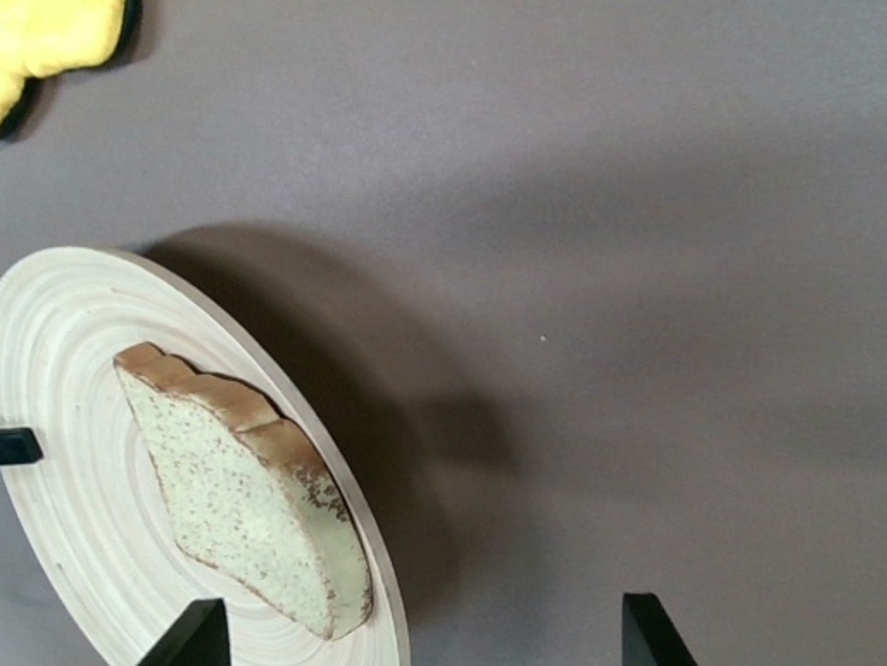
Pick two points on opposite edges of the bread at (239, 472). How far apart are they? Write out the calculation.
Real size ~ 11.4 cm
Edges: (195, 369), (306, 629)
Size in pixels = sqrt((306 - 195)**2 + (629 - 369)**2) = 283 px
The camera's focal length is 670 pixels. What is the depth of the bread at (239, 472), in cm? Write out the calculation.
Distance = focal length * real size / size in pixels = 670 * 11.4 / 283 = 27.0 cm
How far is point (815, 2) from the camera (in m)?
0.181
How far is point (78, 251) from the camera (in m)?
0.272
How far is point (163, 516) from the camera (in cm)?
36.3
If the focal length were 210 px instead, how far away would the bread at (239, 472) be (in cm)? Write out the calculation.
Distance = focal length * real size / size in pixels = 210 * 11.4 / 283 = 8.5 cm
